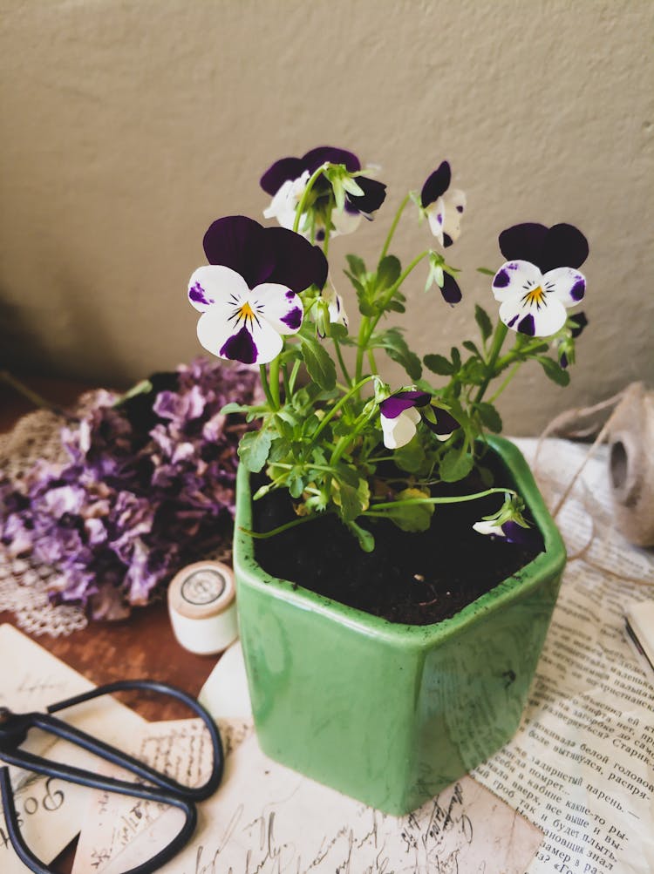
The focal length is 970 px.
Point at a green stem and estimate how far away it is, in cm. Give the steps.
Pixel: (437, 499)
Endpoints: (362, 513), (513, 491)
Size in the image = √((513 − 362)² + (513 − 491)²) = 153 px
Actual size ≈ 5.2 cm
Depth = focal length × actual size ÷ size in the image = 970 × 5.2 ÷ 153 = 33.0 cm
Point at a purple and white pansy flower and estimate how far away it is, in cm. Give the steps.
Pixel: (252, 287)
Endpoints: (228, 357), (273, 228)
Size in the image = √((273 − 228)² + (357 − 228)²) = 137 px
Actual size ≈ 4.0 cm
Depth = focal length × actual size ÷ size in the image = 970 × 4.0 ÷ 137 = 28.3 cm
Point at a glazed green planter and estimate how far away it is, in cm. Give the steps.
Pixel: (391, 671)
Endpoints: (252, 705), (546, 632)
Size in the image = √((546 − 252)² + (705 − 632)²) = 303 px
Actual size ≈ 10.4 cm
Depth = focal length × actual size ÷ size in the image = 970 × 10.4 ÷ 303 = 33.3 cm
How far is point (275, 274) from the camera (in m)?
0.286
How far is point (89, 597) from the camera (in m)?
0.441
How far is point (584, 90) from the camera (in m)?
0.412
